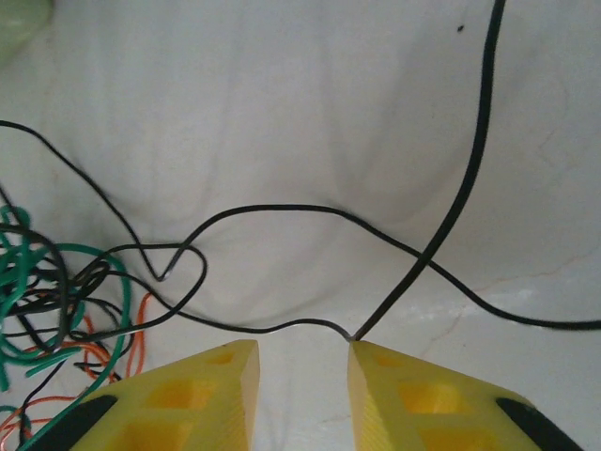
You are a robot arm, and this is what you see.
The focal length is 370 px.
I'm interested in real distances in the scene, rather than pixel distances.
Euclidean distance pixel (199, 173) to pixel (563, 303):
12 centimetres.
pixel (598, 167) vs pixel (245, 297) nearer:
Pixel (598, 167).
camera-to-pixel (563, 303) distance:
10 centimetres.
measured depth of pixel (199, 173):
13 centimetres.
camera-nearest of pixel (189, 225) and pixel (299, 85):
Pixel (299, 85).
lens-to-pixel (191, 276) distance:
14 centimetres.
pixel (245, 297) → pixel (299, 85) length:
8 centimetres.
